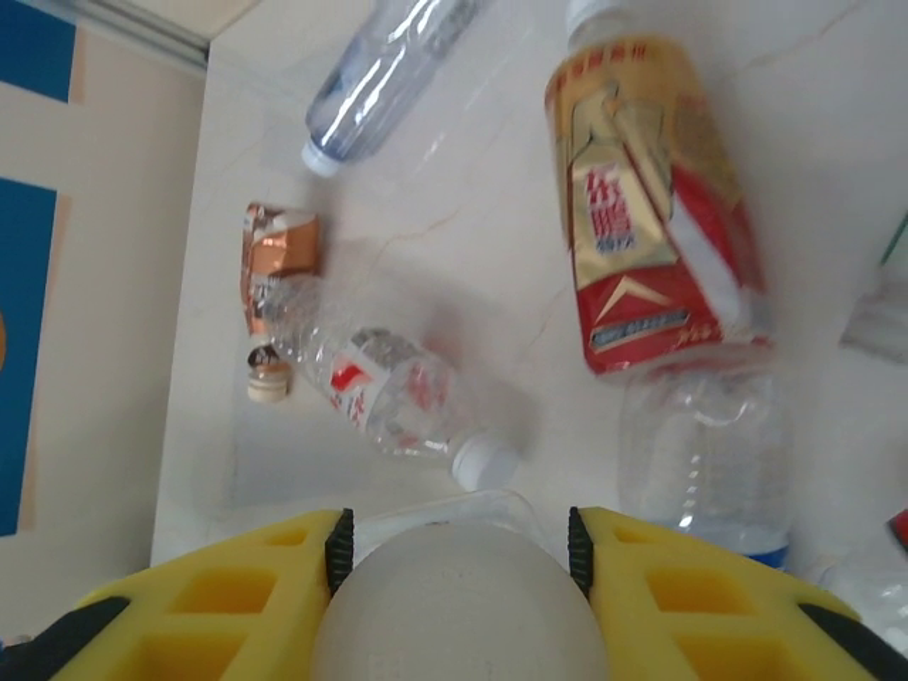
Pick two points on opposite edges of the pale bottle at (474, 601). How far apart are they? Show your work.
Actual size ≈ 3.5 cm
Endpoints: (331, 601), (586, 601)
Size in pixels = 586 - 331 = 255 px
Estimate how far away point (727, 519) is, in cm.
23.7
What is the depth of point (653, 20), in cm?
28.2
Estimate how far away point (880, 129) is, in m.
0.212
